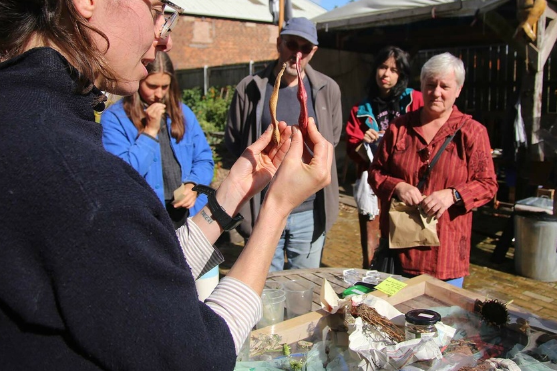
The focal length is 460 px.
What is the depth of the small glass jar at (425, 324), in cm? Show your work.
Opposite edges: (404, 319), (440, 319)
True span ~ 11.5 cm
Span in the image = 440 - 404 = 36 px
Distance from the camera = focal length * true span / span in the image = 460 * 11.5 / 36 = 146.9 cm
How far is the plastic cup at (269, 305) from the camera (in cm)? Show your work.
Opposite edges: (273, 288), (267, 326)
True span ~ 15.6 cm
Span in the image = sqrt((273 - 267)**2 + (326 - 288)**2) = 38 px
Distance from the camera = focal length * true span / span in the image = 460 * 15.6 / 38 = 188.8 cm
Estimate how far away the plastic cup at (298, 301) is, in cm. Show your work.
Opposite edges: (298, 279), (298, 316)
True span ~ 15.8 cm
Span in the image = 316 - 279 = 37 px
Distance from the camera = focal length * true span / span in the image = 460 * 15.8 / 37 = 196.4 cm
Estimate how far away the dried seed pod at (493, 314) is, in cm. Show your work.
Opposite edges: (473, 310), (508, 310)
True span ~ 12.6 cm
Span in the image = 508 - 473 = 35 px
Distance from the camera = focal length * true span / span in the image = 460 * 12.6 / 35 = 165.6 cm
